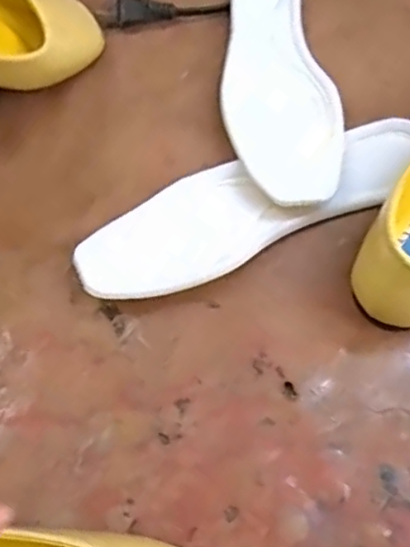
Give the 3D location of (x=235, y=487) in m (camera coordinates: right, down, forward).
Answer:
(0.017, 0.121, 0.357)

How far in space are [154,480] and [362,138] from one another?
255mm

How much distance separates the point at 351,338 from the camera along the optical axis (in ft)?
1.283

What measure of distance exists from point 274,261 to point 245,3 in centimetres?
20.0

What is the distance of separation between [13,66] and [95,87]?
9.1 cm

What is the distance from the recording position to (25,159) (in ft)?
1.474

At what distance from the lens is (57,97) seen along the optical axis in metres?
0.471

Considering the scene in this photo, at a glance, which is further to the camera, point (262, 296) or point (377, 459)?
point (262, 296)

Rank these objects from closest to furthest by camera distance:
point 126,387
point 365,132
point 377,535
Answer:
point 377,535, point 126,387, point 365,132

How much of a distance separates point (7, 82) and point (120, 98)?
92mm

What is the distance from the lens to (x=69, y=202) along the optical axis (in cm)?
43.8

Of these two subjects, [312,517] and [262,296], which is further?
[262,296]

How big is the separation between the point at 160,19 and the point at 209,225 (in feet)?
0.574

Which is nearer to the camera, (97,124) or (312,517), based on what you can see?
(312,517)

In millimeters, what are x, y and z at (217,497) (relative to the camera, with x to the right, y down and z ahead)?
(7, 126, 356)

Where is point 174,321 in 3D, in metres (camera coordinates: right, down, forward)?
(-0.019, 0.030, 0.396)

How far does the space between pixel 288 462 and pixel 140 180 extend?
210 millimetres

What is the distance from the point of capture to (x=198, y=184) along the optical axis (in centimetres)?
42.7

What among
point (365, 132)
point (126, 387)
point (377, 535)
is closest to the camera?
point (377, 535)

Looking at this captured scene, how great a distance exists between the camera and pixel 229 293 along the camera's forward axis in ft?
1.329

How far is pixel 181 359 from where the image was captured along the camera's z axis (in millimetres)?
387

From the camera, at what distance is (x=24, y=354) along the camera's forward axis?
1.299ft

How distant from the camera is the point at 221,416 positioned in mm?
375
